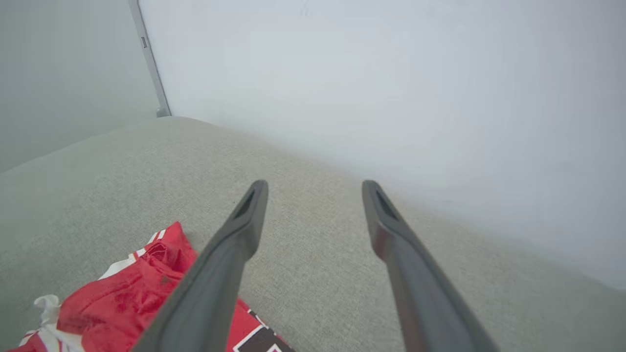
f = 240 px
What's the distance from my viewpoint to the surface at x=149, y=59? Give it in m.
0.922 m
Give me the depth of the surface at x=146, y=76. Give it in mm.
943 mm
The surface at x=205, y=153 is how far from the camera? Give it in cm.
48.0 cm
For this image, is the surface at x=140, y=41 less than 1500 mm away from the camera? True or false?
true
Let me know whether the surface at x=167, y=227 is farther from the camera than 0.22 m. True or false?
true
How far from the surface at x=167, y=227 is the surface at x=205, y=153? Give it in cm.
20.3 cm
